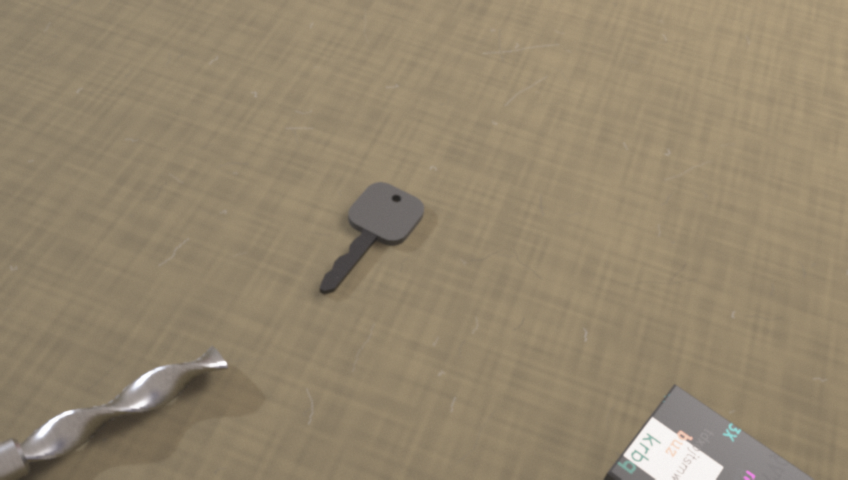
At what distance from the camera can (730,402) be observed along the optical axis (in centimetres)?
33.3

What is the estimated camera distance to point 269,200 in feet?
1.217

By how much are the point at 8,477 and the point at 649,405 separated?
206 millimetres

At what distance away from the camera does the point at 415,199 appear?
37.4cm

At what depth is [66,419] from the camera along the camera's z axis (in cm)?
29.4

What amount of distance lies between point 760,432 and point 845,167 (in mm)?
146

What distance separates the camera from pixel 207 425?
0.309m

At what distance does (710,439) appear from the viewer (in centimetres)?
27.3

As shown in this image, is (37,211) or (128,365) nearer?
(128,365)

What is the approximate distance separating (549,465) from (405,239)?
102mm

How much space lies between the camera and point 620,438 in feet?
1.051

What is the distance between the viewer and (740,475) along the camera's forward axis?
0.267 metres

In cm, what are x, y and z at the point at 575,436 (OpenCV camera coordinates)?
(5.0, 6.5, 31.9)

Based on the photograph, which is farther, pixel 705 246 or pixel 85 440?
pixel 705 246

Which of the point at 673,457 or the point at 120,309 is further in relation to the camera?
the point at 120,309

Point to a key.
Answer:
[375, 226]

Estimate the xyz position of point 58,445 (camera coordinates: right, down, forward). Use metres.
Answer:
(-0.111, 0.062, 0.292)
